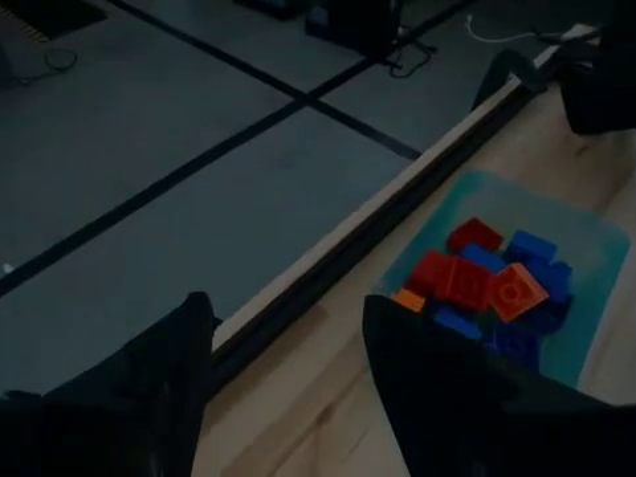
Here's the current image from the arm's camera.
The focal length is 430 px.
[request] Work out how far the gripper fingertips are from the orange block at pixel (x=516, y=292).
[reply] 27.0 cm
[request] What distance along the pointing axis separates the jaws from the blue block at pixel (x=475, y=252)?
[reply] 22.6 cm
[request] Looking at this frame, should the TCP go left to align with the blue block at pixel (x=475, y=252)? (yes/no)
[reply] No
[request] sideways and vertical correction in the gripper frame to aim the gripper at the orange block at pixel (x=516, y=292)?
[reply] Right: 17.9 cm, down: 8.4 cm
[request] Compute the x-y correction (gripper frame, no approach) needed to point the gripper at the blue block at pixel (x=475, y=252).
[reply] Right: 16.6 cm, down: 7.0 cm
